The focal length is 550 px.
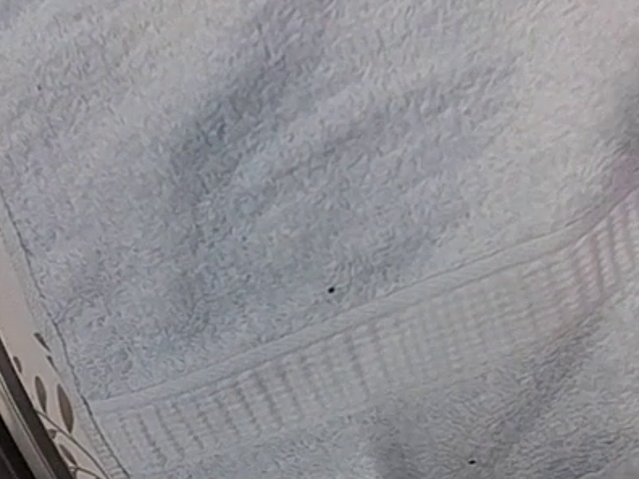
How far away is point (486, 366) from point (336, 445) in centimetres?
4.3

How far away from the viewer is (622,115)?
0.11m

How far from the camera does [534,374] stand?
12.4 centimetres

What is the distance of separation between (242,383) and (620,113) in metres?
0.11

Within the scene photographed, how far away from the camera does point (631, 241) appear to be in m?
0.12

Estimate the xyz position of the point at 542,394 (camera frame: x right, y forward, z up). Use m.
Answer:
(0.055, 0.124, -0.038)

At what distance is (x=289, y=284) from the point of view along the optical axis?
0.13 meters

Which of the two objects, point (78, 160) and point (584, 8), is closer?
point (584, 8)

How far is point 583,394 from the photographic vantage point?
0.12m

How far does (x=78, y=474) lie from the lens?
0.487 ft

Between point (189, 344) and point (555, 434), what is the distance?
0.317ft

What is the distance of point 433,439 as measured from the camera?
0.426 ft

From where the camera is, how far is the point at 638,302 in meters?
0.12

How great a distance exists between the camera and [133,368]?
13.9 centimetres

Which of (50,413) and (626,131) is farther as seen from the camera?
(50,413)

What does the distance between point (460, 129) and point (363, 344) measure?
0.06m

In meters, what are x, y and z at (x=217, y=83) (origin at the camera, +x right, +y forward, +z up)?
(-0.024, 0.126, 0.037)

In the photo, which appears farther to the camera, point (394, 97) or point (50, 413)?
point (50, 413)

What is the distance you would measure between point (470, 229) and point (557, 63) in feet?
0.14

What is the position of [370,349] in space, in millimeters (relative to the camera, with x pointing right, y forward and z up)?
(12, 129, -26)

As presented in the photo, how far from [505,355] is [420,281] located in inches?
1.10
